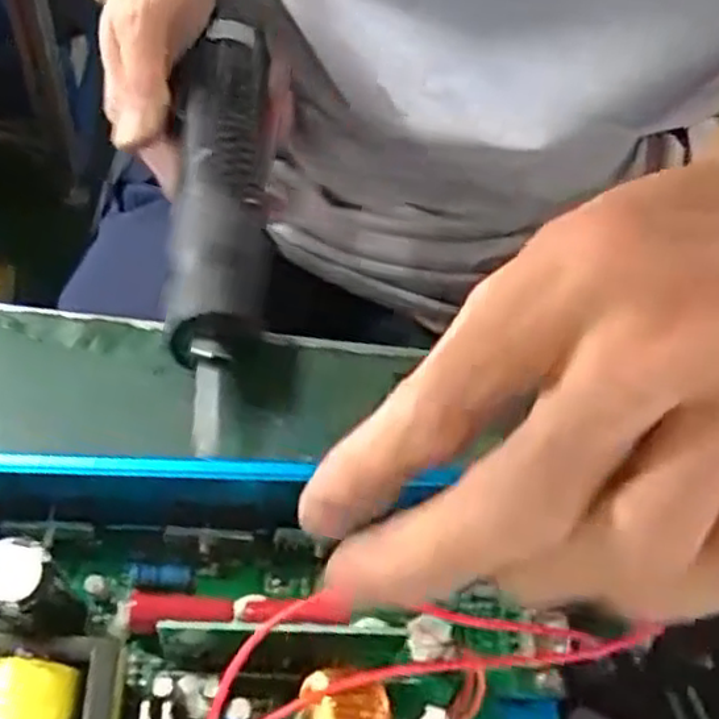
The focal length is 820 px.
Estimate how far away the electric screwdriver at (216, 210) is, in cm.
31.1
